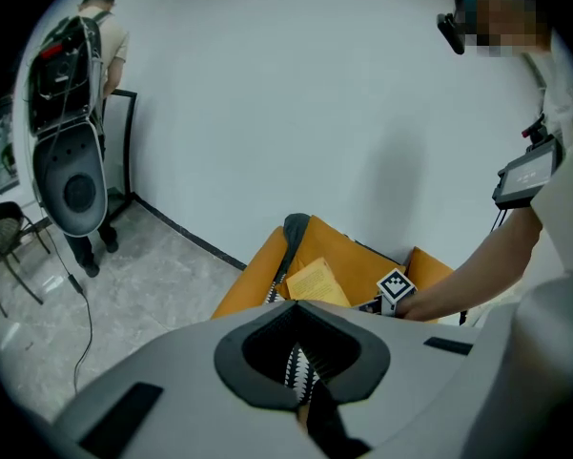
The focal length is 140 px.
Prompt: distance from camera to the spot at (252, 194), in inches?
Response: Maybe 29.8 in.

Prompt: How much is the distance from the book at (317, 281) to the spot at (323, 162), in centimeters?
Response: Around 50.4 cm, point to point.

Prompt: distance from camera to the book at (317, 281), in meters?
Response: It's 0.423 m away.

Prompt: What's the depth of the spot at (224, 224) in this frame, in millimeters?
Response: It's about 897 mm away.

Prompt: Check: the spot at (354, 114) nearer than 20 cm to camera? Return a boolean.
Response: False

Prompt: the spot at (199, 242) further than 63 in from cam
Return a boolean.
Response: False

